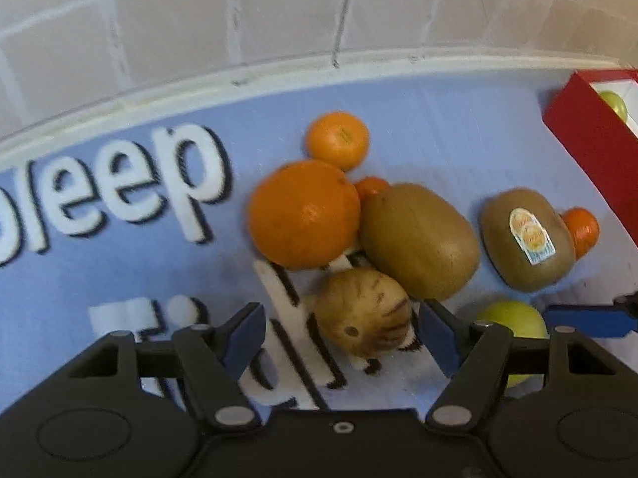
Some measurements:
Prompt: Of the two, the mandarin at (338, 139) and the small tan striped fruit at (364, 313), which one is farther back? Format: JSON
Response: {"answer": "mandarin"}

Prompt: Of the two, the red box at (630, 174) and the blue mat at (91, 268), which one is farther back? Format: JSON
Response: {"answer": "red box"}

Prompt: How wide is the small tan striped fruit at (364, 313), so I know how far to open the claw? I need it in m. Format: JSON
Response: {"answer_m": 0.043}

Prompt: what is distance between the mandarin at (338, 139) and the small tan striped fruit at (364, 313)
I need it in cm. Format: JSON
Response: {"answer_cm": 10.8}

